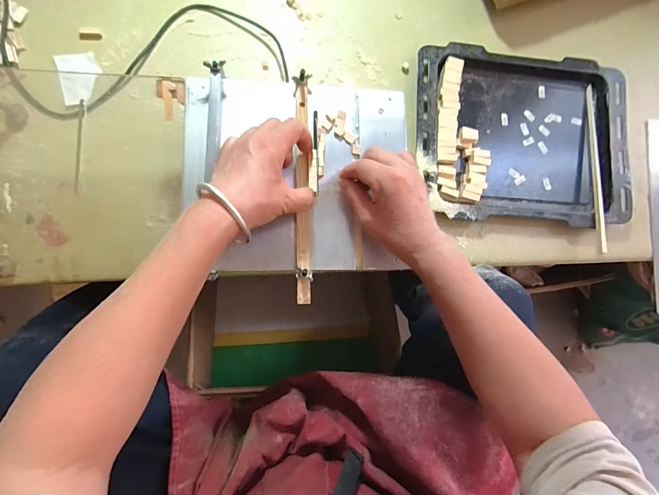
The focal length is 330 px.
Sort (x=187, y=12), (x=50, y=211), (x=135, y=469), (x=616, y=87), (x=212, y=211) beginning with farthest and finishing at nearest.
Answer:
1. (x=616, y=87)
2. (x=187, y=12)
3. (x=50, y=211)
4. (x=135, y=469)
5. (x=212, y=211)

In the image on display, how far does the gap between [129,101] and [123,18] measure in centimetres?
13.1

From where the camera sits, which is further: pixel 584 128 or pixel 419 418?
pixel 584 128

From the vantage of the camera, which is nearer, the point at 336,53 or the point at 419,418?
the point at 419,418

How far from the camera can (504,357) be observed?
29.5 centimetres

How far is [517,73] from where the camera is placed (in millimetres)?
533

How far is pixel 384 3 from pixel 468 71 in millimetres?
174

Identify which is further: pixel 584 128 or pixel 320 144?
pixel 584 128

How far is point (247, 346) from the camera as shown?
0.689 metres

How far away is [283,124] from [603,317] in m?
1.280

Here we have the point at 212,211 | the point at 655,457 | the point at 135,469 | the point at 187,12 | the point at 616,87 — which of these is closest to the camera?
the point at 212,211

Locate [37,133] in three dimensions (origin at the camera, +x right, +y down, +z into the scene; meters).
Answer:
(-0.386, -0.151, 0.432)

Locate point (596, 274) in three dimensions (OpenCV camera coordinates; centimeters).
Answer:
(86.6, 8.7, 105.8)

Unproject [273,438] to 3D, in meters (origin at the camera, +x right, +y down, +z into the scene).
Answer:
(-0.072, 0.245, 0.419)

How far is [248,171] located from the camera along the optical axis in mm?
298

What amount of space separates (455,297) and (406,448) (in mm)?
186

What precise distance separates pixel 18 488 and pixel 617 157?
0.783 metres

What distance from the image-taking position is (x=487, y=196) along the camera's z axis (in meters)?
0.513

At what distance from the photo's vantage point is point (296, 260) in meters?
0.373

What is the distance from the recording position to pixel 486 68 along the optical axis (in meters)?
0.523

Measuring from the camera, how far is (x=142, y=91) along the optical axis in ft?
1.494

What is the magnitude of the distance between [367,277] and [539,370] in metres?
0.500

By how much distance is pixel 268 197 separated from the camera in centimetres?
30.7
